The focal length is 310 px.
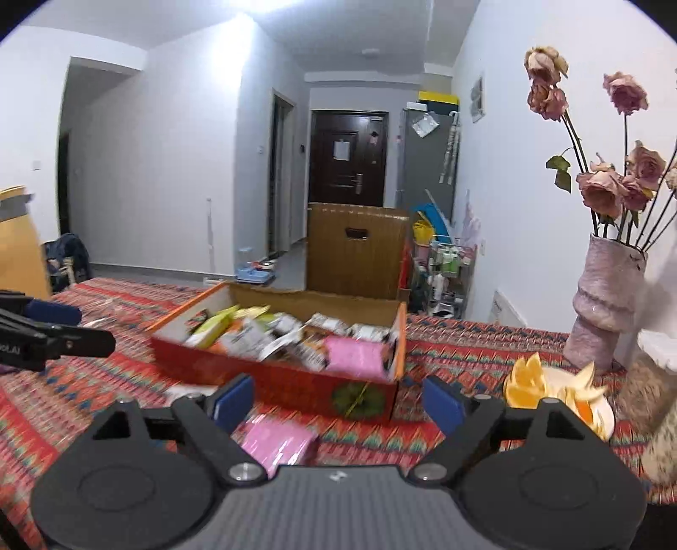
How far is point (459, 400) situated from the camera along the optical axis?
10.1 cm

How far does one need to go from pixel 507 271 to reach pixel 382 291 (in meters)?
0.595

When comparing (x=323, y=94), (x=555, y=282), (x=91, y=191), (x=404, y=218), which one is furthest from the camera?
(x=323, y=94)

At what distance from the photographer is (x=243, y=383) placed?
0.119m

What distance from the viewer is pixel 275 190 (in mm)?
3621

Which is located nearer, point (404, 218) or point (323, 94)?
point (404, 218)

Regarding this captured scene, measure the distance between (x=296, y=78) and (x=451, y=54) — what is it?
206.9 cm

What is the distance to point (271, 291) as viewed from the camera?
534mm

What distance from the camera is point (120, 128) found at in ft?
7.945

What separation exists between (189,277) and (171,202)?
776mm

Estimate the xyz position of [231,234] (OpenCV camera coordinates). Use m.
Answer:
(-0.982, -0.644, 2.675)

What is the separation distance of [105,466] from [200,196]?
300.6 cm

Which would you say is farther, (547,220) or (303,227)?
(303,227)

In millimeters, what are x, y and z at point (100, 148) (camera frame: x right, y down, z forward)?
(-2834, -1854, 2539)

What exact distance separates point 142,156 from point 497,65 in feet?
10.516

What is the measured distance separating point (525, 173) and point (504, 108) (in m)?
0.505

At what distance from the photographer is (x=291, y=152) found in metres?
3.738

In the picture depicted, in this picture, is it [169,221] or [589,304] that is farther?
[169,221]

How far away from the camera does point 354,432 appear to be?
12.50 inches

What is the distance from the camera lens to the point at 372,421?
1.081 feet

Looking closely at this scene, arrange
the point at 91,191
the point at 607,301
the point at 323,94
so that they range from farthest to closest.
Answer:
1. the point at 323,94
2. the point at 91,191
3. the point at 607,301

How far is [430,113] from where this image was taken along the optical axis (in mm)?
2391

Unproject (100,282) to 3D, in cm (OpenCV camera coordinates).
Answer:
(-67.8, -6.4, 70.0)
